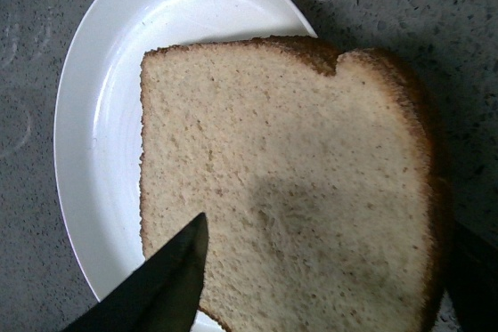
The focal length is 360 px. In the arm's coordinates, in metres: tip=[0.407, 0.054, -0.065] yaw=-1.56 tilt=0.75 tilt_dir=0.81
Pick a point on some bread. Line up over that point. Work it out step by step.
Bread: at (285, 184)
Where the gripper would land: (313, 222)
Error right in the image ≈ -0.011 m
Error up in the image ≈ 0.010 m
Image right, in the arm's axes = (cos(yaw), sin(yaw)) = (cos(-1.56), sin(-1.56)) = (0.011, -1.000)
Image up, in the arm's axes = (-sin(yaw), cos(yaw)) = (1.000, 0.011)
Move = error right × image right + error up × image up = -0.011 × (0.011, -1.000) + 0.010 × (1.000, 0.011) = (0.010, 0.011) m
Target = tip + move = (0.407, 0.054) + (0.010, 0.011) = (0.417, 0.065) m
Length of the move = √(0.010² + 0.011²) = 0.015 m
Lined up before moving (within 0.02 m)? 0.015 < 0.02, so yes
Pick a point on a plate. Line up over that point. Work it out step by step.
Plate: at (99, 129)
Where the gripper would land: (313, 222)
Error right in the image ≈ -0.157 m
Error up in the image ≈ 0.025 m
Image right, in the arm's axes = (cos(yaw), sin(yaw)) = (cos(-1.56), sin(-1.56)) = (0.011, -1.000)
Image up, in the arm's axes = (-sin(yaw), cos(yaw)) = (1.000, 0.011)
Move = error right × image right + error up × image up = -0.157 × (0.011, -1.000) + 0.025 × (1.000, 0.011) = (0.023, 0.157) m
Target = tip + move = (0.407, 0.054) + (0.023, 0.157) = (0.430, 0.211) m
Length of the move = √(0.023² + 0.157²) = 0.159 m
Lined up before moving (within 0.02 m)? 0.159 ≥ 0.02, so no
